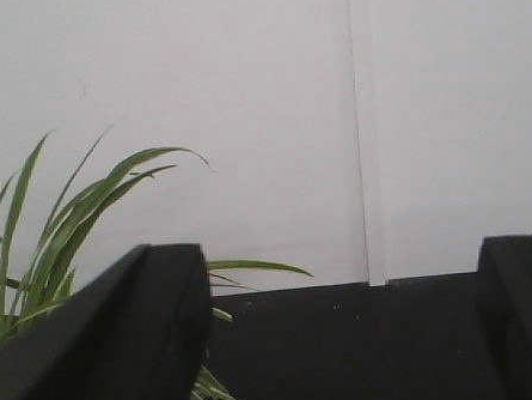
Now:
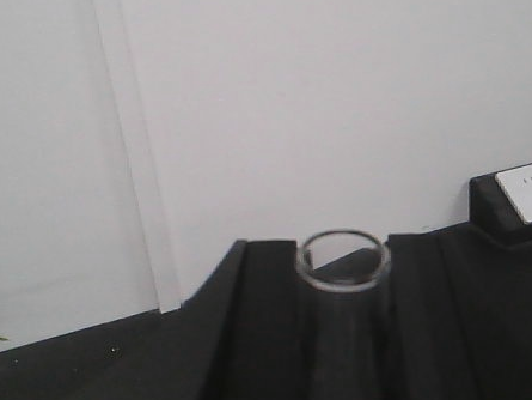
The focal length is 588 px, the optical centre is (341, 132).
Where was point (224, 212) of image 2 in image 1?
[429, 212]
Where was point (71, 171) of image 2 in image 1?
[318, 163]
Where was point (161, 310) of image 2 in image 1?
[370, 284]
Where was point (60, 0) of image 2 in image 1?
[328, 34]
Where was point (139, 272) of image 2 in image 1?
[357, 249]
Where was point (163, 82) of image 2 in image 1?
[394, 100]
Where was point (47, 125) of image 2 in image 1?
[307, 126]
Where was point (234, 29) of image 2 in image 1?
[457, 61]
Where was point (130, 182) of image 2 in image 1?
[360, 177]
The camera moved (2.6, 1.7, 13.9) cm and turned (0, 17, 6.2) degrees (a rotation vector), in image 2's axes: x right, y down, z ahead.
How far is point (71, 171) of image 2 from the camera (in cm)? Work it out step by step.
Same point in image 1: (318, 163)
Lens distortion: small
With the camera's turn undone = (318, 163) rotated by (0, -17, -6.2) degrees = (140, 177)
Parallax in x = 140 − 71 = 69 px
Pixels from centre = 140 − 341 = -201 px
Depth = (focal length × move right − pixels from centre × move ahead) / parallax = (588 × 2.6 − (-201) × 13.9) / 69 = (1528.8 − (-2793.9)) / 69 = 4322.7 / 69 = 62.6 cm
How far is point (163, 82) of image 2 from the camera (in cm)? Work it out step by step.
Same point in image 1: (394, 100)
Lens distortion: small
With the camera's turn undone = (394, 100) rotated by (0, -17, -6.2) degrees = (214, 103)
Parallax in x = 214 − 163 = 51 px
Pixels from centre = 214 − 341 = -127 px
Depth = (focal length × move right − pixels from centre × move ahead) / parallax = (588 × 2.6 − (-127) × 13.9) / 51 = (1528.8 − (-1765.3)) / 51 = 3294.1 / 51 = 64.6 cm
